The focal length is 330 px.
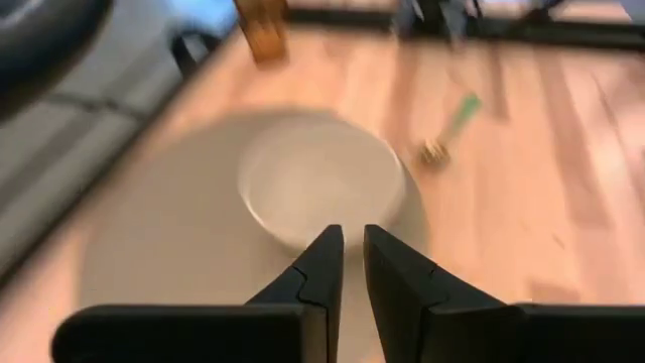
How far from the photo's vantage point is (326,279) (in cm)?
6.8

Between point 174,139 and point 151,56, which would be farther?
point 151,56

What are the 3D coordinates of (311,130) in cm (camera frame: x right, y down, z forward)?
(-1.4, -6.0, 36.1)

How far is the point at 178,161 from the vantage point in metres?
0.435

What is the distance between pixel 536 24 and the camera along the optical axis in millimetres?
565

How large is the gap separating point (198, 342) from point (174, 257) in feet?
1.147

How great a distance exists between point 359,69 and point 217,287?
40.9 centimetres

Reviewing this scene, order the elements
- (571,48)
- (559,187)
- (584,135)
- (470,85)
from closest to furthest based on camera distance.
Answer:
(559,187) < (584,135) < (470,85) < (571,48)

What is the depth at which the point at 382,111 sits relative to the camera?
47.9cm

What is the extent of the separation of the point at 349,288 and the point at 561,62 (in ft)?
1.713

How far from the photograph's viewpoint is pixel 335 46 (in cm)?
60.0

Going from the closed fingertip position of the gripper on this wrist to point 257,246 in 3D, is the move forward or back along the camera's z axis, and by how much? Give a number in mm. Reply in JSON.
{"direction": "forward", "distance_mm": 241}

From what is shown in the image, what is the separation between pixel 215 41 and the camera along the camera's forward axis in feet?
1.975

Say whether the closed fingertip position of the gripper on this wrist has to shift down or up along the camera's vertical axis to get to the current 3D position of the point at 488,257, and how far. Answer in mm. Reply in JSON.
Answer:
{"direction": "down", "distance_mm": 55}

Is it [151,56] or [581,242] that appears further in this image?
[151,56]

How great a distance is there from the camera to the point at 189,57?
602 millimetres

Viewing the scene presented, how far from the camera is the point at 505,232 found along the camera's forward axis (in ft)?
1.130

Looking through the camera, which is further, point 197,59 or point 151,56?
point 151,56

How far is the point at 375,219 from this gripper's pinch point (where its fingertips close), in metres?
0.193

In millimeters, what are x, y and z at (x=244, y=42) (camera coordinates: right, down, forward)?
(-156, -275, 630)

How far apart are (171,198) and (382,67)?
1.273 feet

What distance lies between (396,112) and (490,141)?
0.132 m

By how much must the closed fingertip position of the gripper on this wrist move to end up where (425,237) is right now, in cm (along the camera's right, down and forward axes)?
(9.7, 3.7, 23.7)

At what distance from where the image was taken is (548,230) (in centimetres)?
34.3

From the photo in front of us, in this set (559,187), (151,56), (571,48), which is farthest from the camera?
(151,56)

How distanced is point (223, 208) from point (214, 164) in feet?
0.242

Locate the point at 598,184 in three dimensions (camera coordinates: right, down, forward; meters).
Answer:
(0.319, -0.001, 0.377)
